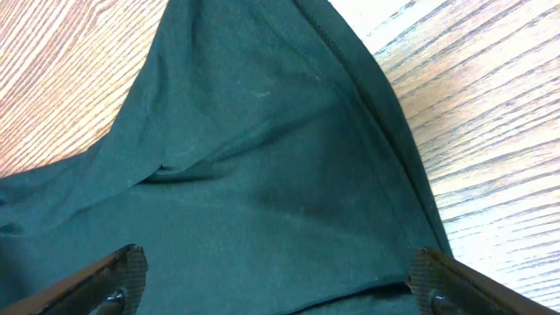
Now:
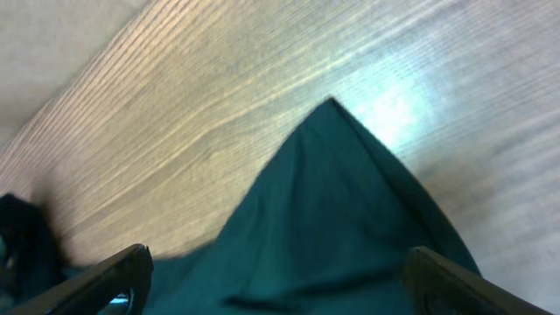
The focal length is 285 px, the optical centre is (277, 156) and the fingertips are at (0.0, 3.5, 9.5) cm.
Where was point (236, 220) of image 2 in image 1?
[137, 88]
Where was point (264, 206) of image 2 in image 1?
[165, 67]
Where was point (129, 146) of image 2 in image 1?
out of view
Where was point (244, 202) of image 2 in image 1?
[144, 66]
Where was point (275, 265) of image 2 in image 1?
[187, 129]
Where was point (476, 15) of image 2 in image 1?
out of view
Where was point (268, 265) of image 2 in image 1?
[179, 130]
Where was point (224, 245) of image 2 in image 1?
[130, 119]
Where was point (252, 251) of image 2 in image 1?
[160, 118]
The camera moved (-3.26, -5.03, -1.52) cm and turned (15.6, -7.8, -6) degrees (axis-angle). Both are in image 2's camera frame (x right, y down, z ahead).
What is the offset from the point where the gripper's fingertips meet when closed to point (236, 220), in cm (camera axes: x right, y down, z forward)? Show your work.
Same point in image 1: (137, 88)
Lens distortion: small
Without the rotation = (137, 88) rotated by (-15.6, 7.8, 6) degrees = (189, 157)
Parallax in y = 157 - 220 = -63 px
Pixels from centre = 157 - 156 = 1 px
Depth = (focal length * move down - pixels from centre * move ahead) / parallax = (285 * (-5.03) - 1 * (-1.52)) / (-63) = (-1433.55 - (-1.52)) / (-63) = -1432.03 / (-63) = 22.7 cm
Right of the camera = (x - centre x) * depth / focal length = (236 - 277) * 22.7 / 285 = -3.3 cm
Down from the camera = (y - centre y) * depth / focal length = (220 - 156) * 22.7 / 285 = 5.1 cm
Offset = (right, down, depth) - fingertips = (-3.3, 5.1, 22.7) - (0.0, 3.5, 9.5) = (-3.3, 1.6, 13.2) cm
Between the fingers? no
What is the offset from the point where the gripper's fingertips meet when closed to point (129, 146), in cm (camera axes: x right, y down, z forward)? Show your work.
Same point in image 1: out of view, so can't triangulate
Depth: about 29.7 cm
Right of the camera = (x - centre x) * depth / focal length = (129 - 277) * 29.7 / 285 = -15.4 cm
Down from the camera = (y - centre y) * depth / focal length = (146 - 156) * 29.7 / 285 = -1.0 cm
Offset = (right, down, depth) - fingertips = (-15.4, -1.0, 29.7) - (0.0, 3.5, 9.5) = (-15.4, -4.5, 20.2) cm
Between the fingers? no
